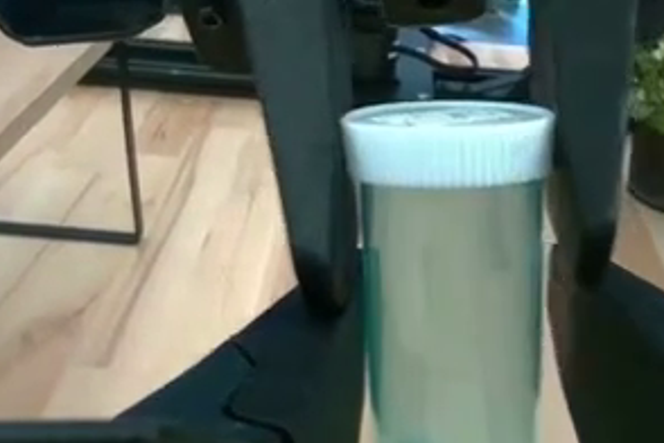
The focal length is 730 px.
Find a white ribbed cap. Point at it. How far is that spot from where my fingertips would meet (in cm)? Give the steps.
Where the fingertips would meet: at (457, 279), depth ≈ 11.0 cm
White ribbed cap: at (434, 143), depth ≈ 8.5 cm
Ahead = object depth - fingertip depth = 8.5 - 11.0 = -2.5 cm
Right of the fingertips ≈ -0.5 cm
Down from the fingertips ≈ -2.0 cm
Distance = √(ahead² + right² + down²) = √((-2.5)² + (-0.5)² + (-2.0)²) = 3.2 cm
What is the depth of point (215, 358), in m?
0.071
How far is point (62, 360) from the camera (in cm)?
38.2
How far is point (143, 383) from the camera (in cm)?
37.3
